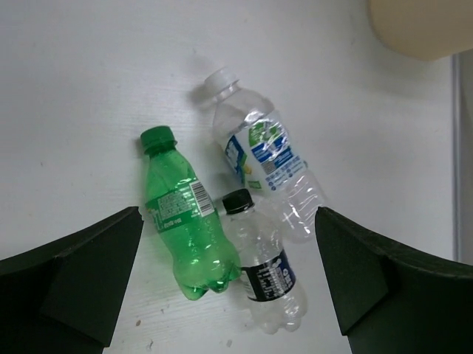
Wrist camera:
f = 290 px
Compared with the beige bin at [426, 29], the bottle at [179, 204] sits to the left in the photo.
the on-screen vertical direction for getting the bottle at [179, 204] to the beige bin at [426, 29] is up
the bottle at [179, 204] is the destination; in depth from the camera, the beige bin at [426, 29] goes closer
